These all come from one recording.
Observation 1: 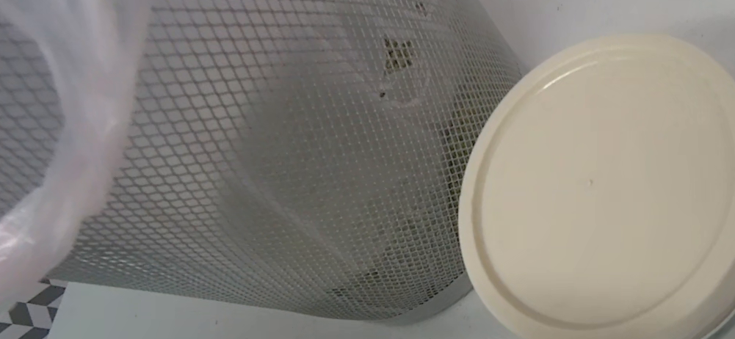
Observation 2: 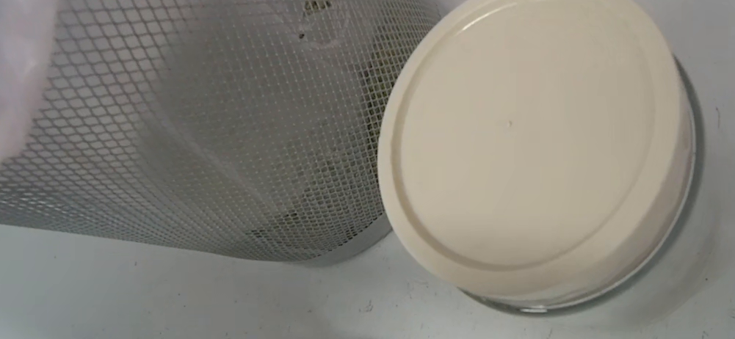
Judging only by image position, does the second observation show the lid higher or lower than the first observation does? higher
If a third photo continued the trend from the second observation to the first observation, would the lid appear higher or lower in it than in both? lower
